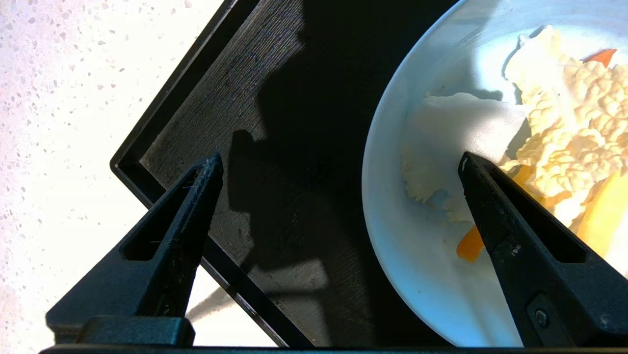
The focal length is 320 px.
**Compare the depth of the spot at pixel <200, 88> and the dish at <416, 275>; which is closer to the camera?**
the dish at <416, 275>

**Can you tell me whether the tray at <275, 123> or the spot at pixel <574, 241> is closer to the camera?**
the spot at pixel <574, 241>

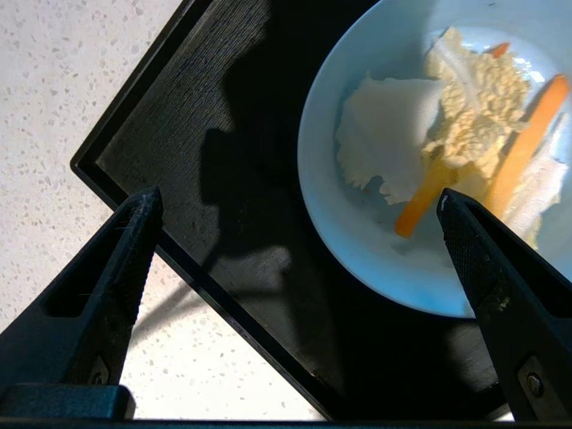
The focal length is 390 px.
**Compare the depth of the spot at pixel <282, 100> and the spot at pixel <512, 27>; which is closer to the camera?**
the spot at pixel <512, 27>

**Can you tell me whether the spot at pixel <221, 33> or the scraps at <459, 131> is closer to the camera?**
the scraps at <459, 131>

